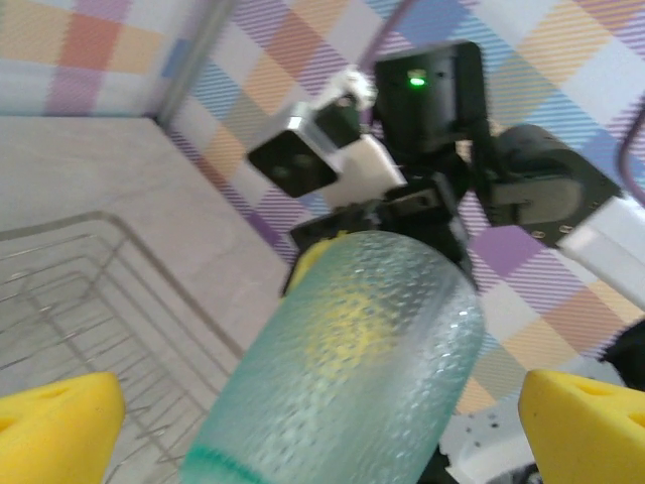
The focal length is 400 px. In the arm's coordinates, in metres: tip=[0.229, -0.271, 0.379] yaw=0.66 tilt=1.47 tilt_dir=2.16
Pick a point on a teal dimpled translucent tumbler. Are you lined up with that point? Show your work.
Teal dimpled translucent tumbler: pixel (344, 393)
Going straight down, the gripper lands at: (285, 423)
Offset right in the image ~ 0.012 m
Offset up in the image ~ 0.007 m
Image right, in the arm's axes = (cos(yaw), sin(yaw)) = (cos(0.66), sin(0.66)) = (0.790, 0.613)
Image up, in the arm's axes = (-sin(yaw), cos(yaw)) = (-0.613, 0.790)
Move = offset right * image right + offset up * image up = 0.012 * (0.790, 0.613) + 0.007 * (-0.613, 0.790) = (0.005, 0.013) m
Goal = tip + move = (0.229, -0.271) + (0.005, 0.013) = (0.234, -0.258) m
Length of the move = sqrt(0.005**2 + 0.013**2) = 0.014 m
Lined up (within 0.02 m)? 0.014 < 0.02, so yes
